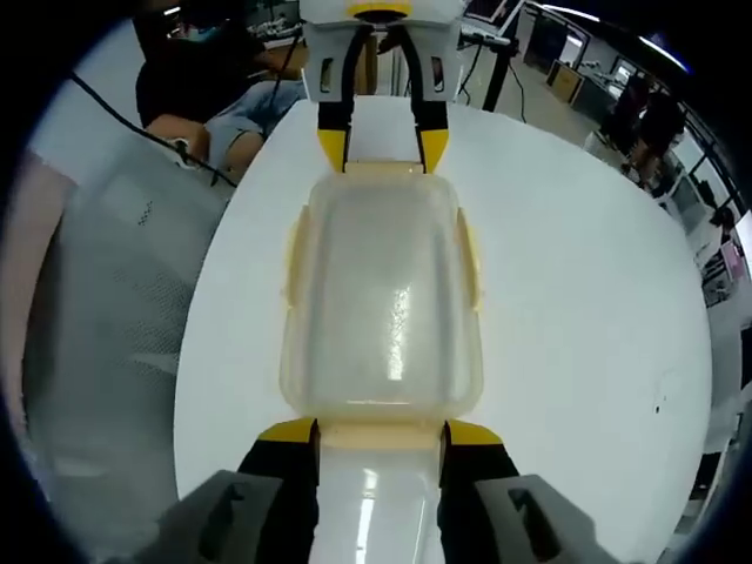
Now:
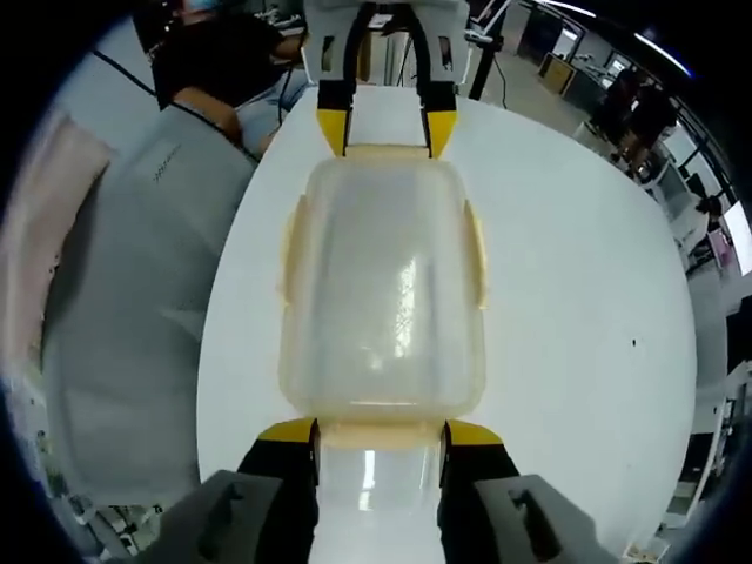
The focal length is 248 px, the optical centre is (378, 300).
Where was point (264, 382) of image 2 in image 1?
hidden
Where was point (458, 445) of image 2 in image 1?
on the gripper
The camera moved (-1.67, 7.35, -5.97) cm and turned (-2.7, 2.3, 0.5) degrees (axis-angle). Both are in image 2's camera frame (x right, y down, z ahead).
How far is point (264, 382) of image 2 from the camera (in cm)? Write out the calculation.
In image 1: hidden, so can't triangulate
Depth by eye ≈ 20.1 cm
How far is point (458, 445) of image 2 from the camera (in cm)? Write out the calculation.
In image 1: it moves with the camera, so can't triangulate
Depth by eye ≈ 8.1 cm
